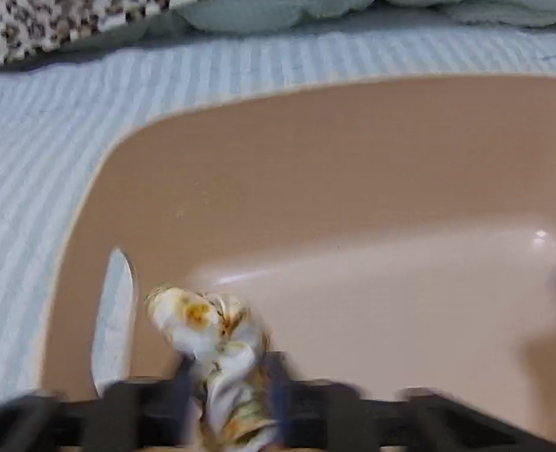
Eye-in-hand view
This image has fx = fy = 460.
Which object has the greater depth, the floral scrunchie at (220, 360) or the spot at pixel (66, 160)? The spot at pixel (66, 160)
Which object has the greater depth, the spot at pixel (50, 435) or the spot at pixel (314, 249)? The spot at pixel (314, 249)
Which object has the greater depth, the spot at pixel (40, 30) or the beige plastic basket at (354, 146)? The spot at pixel (40, 30)
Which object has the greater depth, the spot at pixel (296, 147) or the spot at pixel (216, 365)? The spot at pixel (296, 147)
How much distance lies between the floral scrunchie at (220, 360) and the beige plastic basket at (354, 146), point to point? Around 16.3 centimeters
